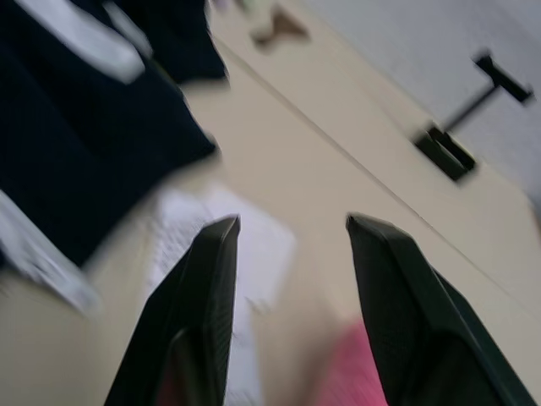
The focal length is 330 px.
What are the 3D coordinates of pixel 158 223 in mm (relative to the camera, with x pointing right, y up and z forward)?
(-59, -12, 184)

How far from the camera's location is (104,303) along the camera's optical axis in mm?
147

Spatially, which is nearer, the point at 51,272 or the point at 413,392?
the point at 413,392

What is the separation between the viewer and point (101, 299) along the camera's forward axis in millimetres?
147

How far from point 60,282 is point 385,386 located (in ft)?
0.43

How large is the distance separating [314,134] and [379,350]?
0.30m

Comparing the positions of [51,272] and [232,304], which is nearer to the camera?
[232,304]

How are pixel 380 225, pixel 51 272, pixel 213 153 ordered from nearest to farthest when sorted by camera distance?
pixel 380 225 → pixel 51 272 → pixel 213 153

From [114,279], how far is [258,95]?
9.47 inches

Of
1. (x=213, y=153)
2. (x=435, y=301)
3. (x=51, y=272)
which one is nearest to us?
(x=435, y=301)

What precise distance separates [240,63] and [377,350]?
1.122 feet

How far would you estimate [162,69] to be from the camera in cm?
26.2

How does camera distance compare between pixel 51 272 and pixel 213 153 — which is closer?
pixel 51 272

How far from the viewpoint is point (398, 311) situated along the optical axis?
0.215 feet

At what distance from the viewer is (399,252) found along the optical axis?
0.07m

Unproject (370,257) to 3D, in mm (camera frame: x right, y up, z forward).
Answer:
(25, -13, 80)

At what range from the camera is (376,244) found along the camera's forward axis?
7.6 centimetres

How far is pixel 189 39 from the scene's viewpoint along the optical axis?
286 millimetres

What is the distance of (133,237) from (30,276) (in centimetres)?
4.8

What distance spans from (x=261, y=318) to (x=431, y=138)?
0.40 m

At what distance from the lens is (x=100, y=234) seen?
15.8 centimetres

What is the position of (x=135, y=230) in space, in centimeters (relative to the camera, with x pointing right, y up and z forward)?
(-6.8, -1.5, 17.4)

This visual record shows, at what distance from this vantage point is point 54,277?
5.39 inches
